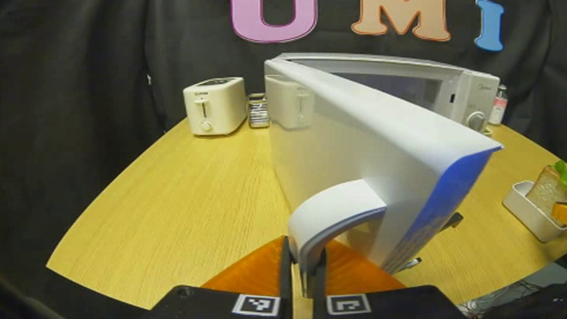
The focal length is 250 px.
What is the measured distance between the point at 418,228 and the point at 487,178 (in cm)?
44.5

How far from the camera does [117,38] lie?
552 millimetres

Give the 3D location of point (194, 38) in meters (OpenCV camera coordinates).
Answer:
(-0.300, -0.441, 0.676)

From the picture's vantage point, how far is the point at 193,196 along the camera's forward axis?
1.248ft

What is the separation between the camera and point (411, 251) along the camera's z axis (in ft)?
0.362

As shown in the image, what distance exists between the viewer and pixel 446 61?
2.153 ft

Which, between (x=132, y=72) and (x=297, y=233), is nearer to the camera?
(x=297, y=233)

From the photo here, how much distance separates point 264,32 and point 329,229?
0.741 m

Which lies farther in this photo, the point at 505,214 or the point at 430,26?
the point at 430,26

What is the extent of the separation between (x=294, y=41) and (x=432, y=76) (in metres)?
0.482

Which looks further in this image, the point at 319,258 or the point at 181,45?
the point at 181,45

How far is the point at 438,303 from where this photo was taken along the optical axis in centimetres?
6.2

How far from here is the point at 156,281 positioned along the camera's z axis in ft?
0.745

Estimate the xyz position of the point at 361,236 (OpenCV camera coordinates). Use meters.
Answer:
(0.043, 0.050, 0.128)

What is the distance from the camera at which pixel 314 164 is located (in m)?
0.194

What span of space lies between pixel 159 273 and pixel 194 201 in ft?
0.499

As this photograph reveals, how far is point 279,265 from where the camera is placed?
111 mm
